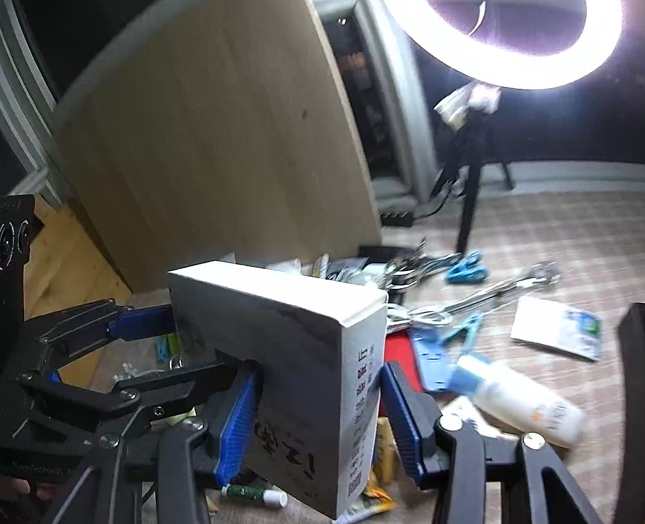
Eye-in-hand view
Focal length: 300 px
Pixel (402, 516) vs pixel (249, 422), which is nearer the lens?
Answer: pixel (249, 422)
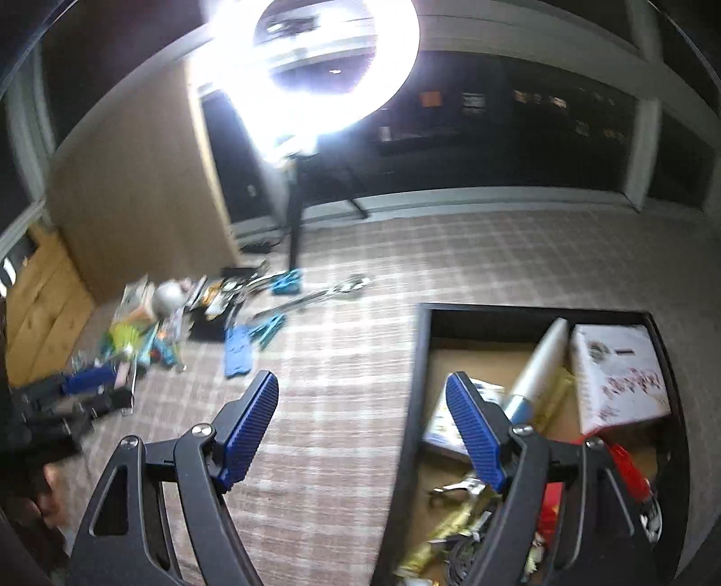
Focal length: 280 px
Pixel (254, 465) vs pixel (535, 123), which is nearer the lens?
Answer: pixel (254, 465)
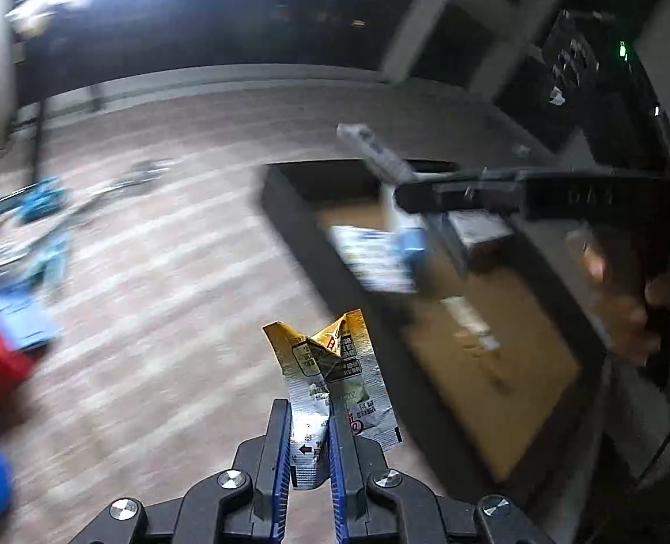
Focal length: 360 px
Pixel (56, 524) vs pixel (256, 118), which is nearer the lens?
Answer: pixel (56, 524)
